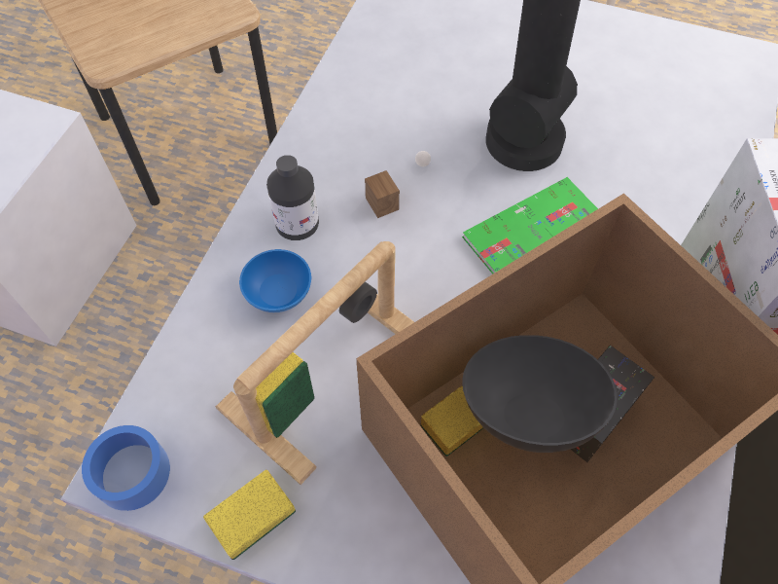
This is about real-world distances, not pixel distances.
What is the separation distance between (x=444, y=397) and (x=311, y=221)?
1.114ft

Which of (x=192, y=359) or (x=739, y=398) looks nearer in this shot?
(x=739, y=398)

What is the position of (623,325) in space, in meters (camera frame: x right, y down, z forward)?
(0.334, 0.048, 1.030)

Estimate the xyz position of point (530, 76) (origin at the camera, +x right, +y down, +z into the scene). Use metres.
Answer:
(0.209, -0.318, 1.067)

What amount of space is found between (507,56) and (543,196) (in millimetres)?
338

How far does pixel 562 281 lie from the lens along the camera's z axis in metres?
0.98

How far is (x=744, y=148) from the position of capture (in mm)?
844

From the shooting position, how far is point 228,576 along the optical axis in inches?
60.05

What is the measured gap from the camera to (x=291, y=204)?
105.3 cm

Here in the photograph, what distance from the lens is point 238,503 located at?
0.90 metres

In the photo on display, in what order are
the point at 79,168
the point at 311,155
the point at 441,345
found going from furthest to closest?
the point at 79,168 > the point at 311,155 > the point at 441,345

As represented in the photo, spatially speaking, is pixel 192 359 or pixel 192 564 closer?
pixel 192 359

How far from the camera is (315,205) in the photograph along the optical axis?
110.0cm

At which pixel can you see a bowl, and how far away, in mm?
[275,280], 1088 mm

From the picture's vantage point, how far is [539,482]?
93.5 centimetres

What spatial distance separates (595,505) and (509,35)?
884 mm

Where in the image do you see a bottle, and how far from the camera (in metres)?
(293, 200), 1.045 metres

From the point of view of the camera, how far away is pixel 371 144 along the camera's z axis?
4.044 ft

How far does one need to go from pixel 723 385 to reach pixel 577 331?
21.1cm
